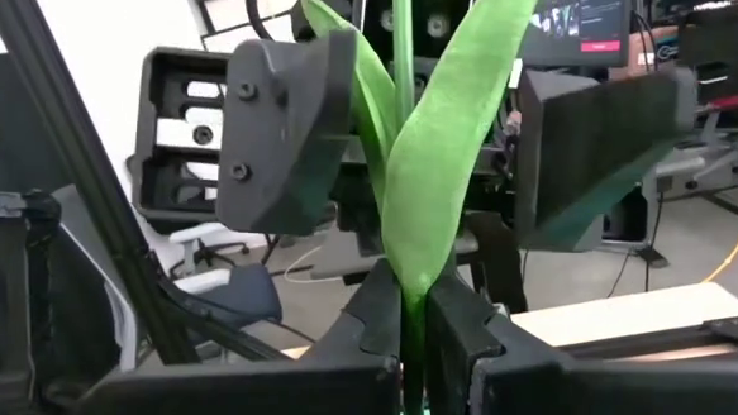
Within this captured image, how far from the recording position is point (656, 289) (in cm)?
187.5

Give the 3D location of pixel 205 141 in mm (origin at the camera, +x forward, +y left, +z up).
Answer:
(123, 49, 20)

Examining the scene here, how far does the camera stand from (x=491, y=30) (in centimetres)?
8.9

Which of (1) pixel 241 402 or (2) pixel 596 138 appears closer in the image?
(1) pixel 241 402

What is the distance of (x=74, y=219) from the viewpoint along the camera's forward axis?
1315 mm

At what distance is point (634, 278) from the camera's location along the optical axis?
1984 millimetres

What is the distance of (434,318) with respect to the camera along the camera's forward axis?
0.079m

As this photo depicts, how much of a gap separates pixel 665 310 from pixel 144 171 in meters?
0.703

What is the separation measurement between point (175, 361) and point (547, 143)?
0.571 m

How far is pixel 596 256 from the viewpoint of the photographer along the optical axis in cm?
225.8

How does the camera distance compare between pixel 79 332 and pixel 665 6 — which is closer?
pixel 79 332

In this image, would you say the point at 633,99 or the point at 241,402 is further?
the point at 633,99

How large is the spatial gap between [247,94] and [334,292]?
256.9 centimetres

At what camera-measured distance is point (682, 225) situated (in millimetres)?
2322

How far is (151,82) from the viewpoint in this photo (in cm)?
12.1

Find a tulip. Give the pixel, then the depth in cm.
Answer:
(439,170), 9.0 cm

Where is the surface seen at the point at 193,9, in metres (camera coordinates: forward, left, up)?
(3.200, 1.371, 1.545)

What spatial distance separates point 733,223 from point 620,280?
86.2 cm
